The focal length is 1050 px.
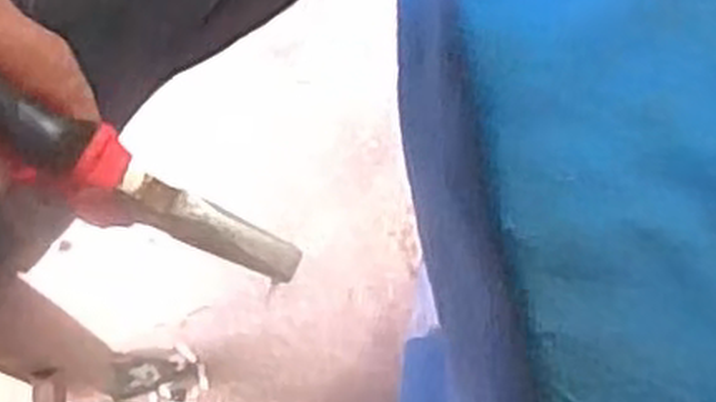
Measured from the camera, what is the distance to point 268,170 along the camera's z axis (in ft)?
3.26

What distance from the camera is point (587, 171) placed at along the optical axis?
1.036 feet

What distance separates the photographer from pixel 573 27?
0.33m

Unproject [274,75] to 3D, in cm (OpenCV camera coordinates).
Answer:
(-7.9, -12.0, 100.1)

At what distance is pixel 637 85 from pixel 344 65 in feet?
2.59

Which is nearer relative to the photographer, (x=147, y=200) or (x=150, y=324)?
(x=147, y=200)

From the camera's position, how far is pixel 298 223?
0.98m

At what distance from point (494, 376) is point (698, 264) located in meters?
0.08

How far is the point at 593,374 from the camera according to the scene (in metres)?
0.30

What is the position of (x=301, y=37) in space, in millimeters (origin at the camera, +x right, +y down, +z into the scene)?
(-55, -162, 1037)

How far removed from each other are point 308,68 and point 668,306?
76.7cm

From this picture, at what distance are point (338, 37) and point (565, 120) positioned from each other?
2.594ft

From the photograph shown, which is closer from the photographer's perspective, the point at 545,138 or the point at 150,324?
the point at 545,138

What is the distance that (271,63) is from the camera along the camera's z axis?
999 mm

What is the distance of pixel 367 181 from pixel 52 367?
37.9 centimetres

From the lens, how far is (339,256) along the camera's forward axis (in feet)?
3.19

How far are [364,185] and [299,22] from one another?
181mm

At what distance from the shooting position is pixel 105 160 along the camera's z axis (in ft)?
1.05

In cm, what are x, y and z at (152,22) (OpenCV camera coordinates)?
(-12.9, -11.2, 66.0)

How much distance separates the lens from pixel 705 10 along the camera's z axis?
0.33 meters

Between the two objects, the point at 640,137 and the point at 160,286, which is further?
the point at 160,286
